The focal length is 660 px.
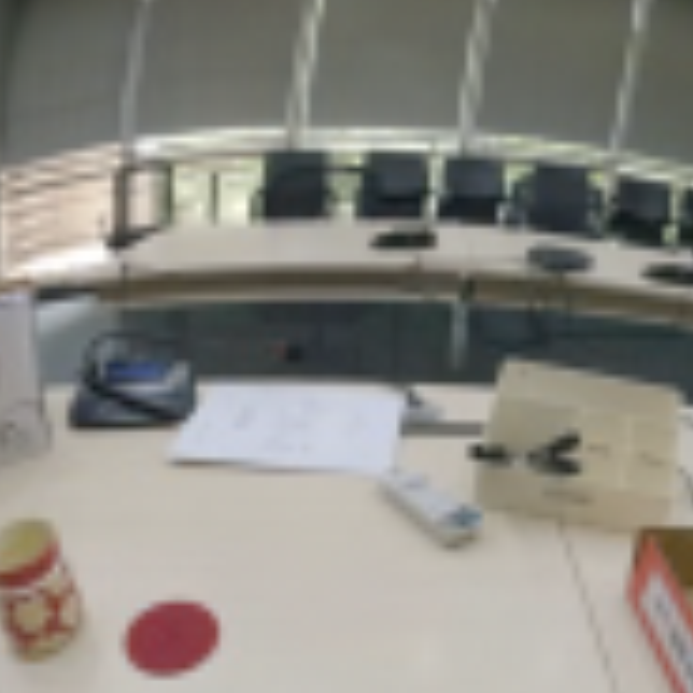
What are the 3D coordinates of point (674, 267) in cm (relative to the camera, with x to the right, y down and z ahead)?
(108.6, -32.1, 207.0)

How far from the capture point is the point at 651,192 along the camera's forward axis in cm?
496.4

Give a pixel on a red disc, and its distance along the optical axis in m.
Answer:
(177, 636), 0.526 m

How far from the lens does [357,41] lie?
16.449 feet

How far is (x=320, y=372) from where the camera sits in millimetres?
2776

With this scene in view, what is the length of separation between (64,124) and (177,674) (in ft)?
18.23

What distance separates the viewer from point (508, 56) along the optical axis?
16.707ft

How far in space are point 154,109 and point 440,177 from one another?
245.5cm

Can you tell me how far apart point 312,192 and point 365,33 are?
1480 millimetres

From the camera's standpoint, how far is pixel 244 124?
16.866 ft

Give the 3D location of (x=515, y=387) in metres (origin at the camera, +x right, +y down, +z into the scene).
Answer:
(0.209, 0.049, 0.801)

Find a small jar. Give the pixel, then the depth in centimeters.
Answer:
(33, 591), 48.5 centimeters

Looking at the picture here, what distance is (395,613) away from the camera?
0.54 m

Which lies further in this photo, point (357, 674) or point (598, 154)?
point (598, 154)

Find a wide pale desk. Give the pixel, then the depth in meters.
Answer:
[455,644], 0.504 meters

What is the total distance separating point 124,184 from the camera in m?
5.10

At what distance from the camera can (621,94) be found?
5.17 meters

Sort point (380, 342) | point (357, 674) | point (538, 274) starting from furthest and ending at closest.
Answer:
point (380, 342) > point (538, 274) > point (357, 674)

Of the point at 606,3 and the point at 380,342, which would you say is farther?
the point at 606,3

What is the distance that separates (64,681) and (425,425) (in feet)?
1.91
